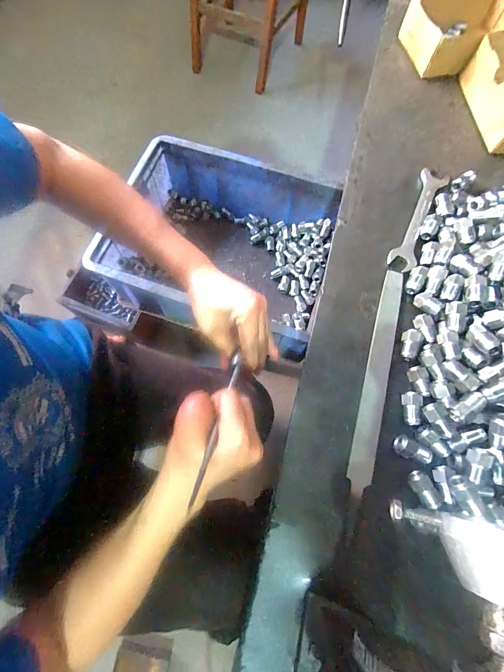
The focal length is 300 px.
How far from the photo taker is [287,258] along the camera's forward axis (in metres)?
0.625

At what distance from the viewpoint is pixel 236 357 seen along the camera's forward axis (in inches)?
12.52

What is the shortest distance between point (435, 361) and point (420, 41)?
0.536m

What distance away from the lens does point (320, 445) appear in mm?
312

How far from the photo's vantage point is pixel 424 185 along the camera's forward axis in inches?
17.02

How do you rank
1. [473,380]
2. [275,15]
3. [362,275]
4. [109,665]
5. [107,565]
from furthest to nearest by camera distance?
[275,15] > [109,665] > [362,275] > [473,380] > [107,565]

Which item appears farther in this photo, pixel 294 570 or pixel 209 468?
pixel 294 570

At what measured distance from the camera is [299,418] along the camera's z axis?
0.324 m

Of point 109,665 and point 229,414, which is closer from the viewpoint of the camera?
point 229,414

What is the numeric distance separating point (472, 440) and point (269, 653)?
267 millimetres

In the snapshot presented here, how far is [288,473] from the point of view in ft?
1.001

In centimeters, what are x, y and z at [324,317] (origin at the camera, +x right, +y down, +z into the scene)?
(8.7, -2.2, 37.0)

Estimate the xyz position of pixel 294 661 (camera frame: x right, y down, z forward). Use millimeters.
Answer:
(36, 278, 250)

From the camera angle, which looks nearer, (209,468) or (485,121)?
(209,468)

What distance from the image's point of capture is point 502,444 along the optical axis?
0.282 meters

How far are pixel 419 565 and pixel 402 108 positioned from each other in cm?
60.3

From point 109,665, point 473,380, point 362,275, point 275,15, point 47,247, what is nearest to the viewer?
point 473,380

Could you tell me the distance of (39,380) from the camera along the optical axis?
0.264m

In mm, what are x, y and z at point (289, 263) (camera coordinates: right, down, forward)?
(74, -147, 616)

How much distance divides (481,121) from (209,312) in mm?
501

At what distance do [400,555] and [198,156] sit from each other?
663 mm

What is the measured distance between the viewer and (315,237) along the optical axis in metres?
0.597

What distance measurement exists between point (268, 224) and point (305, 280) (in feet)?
0.478
